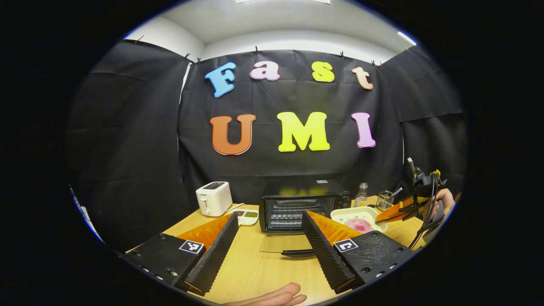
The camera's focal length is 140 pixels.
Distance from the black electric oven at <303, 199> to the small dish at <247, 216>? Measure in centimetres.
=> 31.6 cm
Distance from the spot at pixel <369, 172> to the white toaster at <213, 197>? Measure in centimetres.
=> 97.7 cm
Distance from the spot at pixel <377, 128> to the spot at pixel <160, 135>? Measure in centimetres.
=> 148.8 cm
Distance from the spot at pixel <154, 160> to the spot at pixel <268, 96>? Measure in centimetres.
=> 86.2 cm
